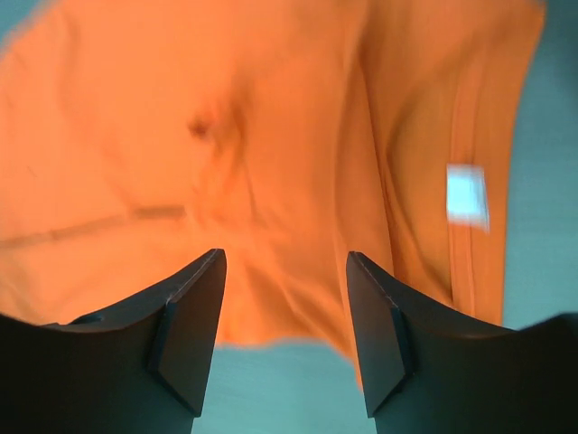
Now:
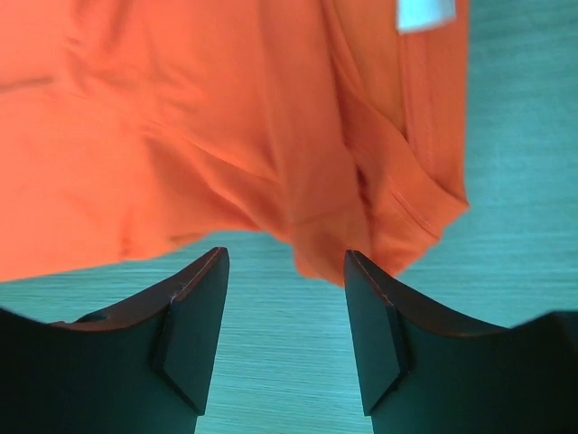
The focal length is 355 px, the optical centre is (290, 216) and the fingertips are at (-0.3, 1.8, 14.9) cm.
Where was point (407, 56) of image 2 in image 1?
[454, 240]
